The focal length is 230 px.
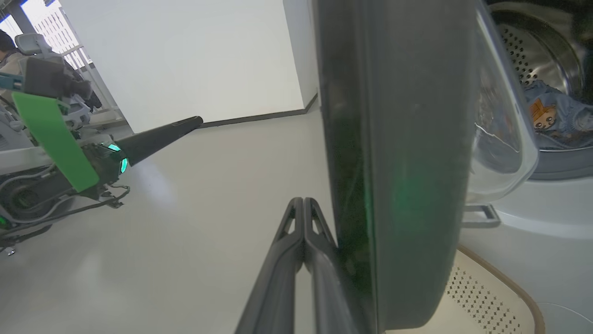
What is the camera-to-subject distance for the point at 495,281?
1.207 feet

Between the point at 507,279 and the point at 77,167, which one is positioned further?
the point at 507,279

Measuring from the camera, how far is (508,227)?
0.347 meters

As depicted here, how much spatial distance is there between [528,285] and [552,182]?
0.182 metres

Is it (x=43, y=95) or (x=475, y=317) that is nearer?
(x=43, y=95)

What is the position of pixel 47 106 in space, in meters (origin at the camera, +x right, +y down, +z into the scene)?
(-0.222, -0.052, 0.193)

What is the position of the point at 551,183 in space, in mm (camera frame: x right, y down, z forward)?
(341, 24, 290)

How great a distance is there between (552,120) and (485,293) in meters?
0.304

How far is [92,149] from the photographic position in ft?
0.720

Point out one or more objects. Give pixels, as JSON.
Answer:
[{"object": "person", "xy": [6, 46]}, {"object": "door", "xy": [407, 138]}]

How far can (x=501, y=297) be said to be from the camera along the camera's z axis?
0.362 metres

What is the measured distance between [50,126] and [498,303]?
2.105 ft

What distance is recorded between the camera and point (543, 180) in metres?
0.298

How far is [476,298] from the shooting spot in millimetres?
408

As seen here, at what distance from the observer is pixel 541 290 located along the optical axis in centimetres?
33.3

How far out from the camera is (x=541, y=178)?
0.982ft

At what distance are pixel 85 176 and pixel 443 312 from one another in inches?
24.50
